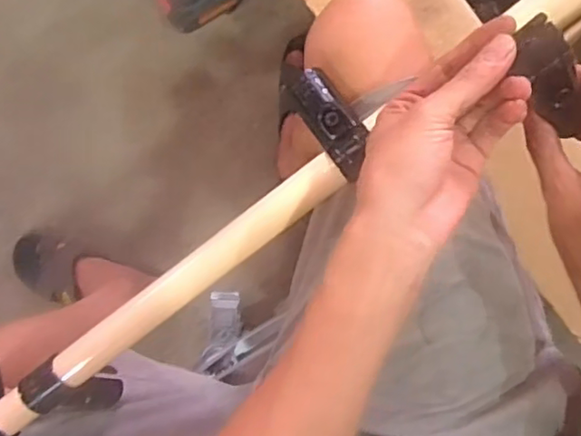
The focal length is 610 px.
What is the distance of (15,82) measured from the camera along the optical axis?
991mm

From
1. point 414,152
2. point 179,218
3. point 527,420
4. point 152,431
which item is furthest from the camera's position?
point 179,218

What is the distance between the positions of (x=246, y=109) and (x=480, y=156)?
62.0 centimetres

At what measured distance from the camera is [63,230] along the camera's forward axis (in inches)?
38.59

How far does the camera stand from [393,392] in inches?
17.21

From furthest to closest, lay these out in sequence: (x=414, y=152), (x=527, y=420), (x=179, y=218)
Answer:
(x=179, y=218), (x=527, y=420), (x=414, y=152)

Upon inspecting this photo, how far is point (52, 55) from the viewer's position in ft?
3.22

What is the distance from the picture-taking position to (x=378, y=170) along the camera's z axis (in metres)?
0.34

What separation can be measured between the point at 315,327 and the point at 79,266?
0.66 m

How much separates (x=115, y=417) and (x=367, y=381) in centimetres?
26.1

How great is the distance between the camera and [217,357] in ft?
2.70

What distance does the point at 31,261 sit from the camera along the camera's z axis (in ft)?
3.16

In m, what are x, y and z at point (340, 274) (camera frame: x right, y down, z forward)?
(0.028, 0.032, 0.340)

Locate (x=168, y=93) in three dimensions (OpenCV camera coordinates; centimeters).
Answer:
(-18.7, -19.0, 96.3)

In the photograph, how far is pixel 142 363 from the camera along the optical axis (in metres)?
0.60

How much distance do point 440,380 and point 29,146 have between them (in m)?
0.80

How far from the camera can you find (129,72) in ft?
3.18

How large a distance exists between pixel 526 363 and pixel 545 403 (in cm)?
3.6

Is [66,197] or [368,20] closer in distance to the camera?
[368,20]

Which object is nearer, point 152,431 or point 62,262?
point 152,431

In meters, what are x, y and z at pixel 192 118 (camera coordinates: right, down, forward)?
(-0.149, -0.153, 0.958)

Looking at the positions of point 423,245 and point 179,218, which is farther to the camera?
point 179,218

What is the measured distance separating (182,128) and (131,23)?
17.2cm
